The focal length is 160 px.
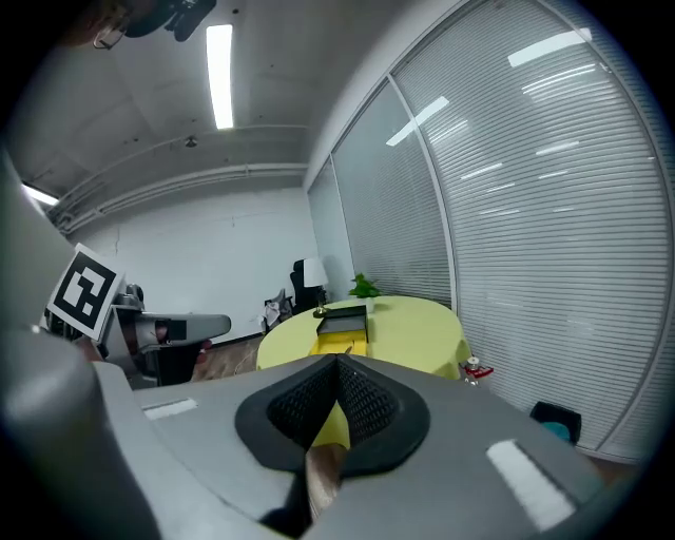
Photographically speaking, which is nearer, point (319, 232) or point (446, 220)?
point (446, 220)

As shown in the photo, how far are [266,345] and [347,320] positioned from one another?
416 mm

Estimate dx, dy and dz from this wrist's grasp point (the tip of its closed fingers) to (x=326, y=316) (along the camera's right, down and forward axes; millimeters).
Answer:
(-45, 163, 653)

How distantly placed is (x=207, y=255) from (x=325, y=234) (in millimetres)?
2029

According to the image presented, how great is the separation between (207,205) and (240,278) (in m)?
1.466

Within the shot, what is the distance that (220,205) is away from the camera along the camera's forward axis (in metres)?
2.310

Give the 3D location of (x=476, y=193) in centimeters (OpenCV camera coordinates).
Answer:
(68.4, -39.0, 58.9)

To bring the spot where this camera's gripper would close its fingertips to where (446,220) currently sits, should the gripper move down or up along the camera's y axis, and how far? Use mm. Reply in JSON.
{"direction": "up", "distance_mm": 341}

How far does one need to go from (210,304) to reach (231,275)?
616 mm

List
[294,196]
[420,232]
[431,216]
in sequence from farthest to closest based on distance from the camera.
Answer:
[294,196], [420,232], [431,216]

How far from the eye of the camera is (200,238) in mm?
2193

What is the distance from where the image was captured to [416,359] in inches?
16.87

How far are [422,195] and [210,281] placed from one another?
120.48 inches

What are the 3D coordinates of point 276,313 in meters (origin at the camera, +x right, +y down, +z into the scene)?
(-0.877, 0.600, 2.200)

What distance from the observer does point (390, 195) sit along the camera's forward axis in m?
1.095

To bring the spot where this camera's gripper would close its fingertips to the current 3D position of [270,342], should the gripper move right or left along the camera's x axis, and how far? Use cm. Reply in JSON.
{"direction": "left", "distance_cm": 33.1}

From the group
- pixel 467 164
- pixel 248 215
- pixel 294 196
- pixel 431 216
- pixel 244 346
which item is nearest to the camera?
pixel 467 164

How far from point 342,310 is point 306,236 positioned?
2.323 m

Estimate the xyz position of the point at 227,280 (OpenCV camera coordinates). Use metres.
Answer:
(-1.848, 0.124, 2.372)

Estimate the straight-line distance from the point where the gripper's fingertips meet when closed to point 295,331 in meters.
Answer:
0.810

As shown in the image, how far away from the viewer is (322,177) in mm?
2058

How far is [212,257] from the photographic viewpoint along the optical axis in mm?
2276

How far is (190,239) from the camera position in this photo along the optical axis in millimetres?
2114

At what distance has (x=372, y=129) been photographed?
41.03 inches

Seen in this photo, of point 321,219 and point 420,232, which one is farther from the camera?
point 321,219

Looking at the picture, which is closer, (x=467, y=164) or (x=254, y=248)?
(x=467, y=164)

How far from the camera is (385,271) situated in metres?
1.330
